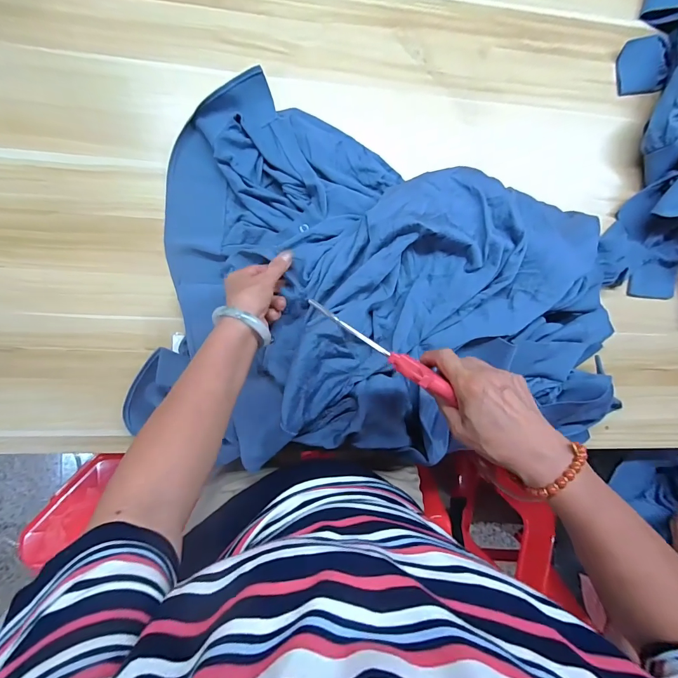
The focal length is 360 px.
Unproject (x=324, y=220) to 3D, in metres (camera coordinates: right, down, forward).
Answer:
(-0.020, -0.169, 0.510)

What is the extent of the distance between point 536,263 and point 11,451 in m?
0.824

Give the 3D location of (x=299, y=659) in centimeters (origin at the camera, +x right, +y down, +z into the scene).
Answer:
(-1.9, 15.2, 18.0)

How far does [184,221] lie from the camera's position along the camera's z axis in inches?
19.78

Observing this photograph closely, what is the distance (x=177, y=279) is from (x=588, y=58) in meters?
0.714

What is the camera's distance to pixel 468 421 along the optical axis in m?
0.335

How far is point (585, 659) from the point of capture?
0.712ft

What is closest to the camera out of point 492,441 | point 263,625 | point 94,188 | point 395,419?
point 263,625

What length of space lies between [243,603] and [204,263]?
0.412 m

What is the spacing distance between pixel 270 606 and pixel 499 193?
508 millimetres

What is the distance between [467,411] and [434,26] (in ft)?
1.850

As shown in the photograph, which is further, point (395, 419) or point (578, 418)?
point (578, 418)

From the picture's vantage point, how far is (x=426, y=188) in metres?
0.473

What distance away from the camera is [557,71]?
0.551 m

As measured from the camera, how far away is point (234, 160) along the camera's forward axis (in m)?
0.492

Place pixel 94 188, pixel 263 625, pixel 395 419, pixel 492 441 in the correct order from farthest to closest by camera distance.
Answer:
pixel 94 188 > pixel 395 419 > pixel 492 441 > pixel 263 625

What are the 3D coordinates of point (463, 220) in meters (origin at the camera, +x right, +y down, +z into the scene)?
(0.163, -0.156, 0.468)

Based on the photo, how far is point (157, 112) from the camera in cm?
51.5

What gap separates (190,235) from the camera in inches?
19.85

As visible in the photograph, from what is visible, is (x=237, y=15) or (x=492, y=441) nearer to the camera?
(x=492, y=441)

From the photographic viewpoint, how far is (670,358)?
636 mm

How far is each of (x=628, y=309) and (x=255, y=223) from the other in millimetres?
642

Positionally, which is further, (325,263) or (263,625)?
(325,263)
